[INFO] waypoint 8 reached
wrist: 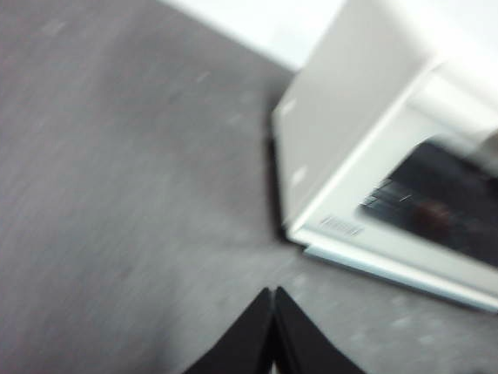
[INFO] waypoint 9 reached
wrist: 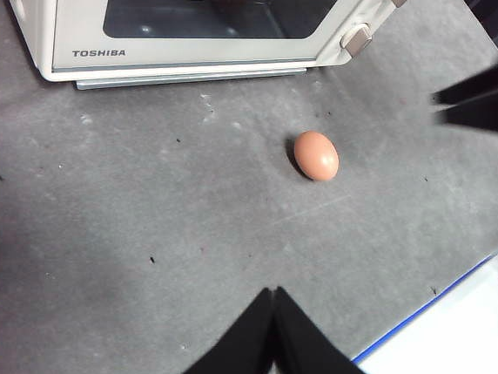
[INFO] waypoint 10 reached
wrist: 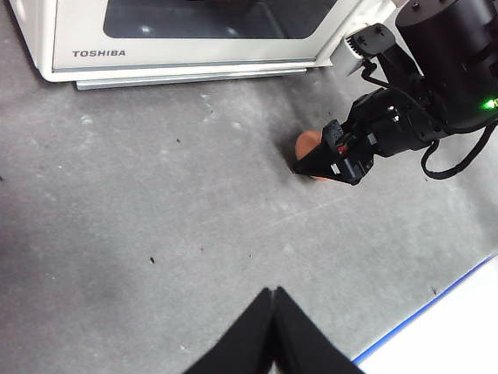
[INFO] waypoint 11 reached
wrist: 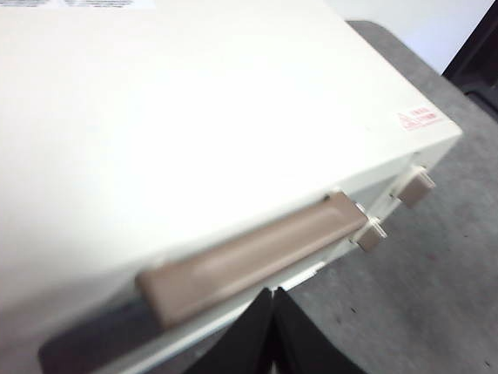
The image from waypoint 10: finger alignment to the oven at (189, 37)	7.4 cm left, then 8.5 cm up
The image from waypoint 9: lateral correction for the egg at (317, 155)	4.6 cm right
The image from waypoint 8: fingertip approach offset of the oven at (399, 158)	18.5 cm
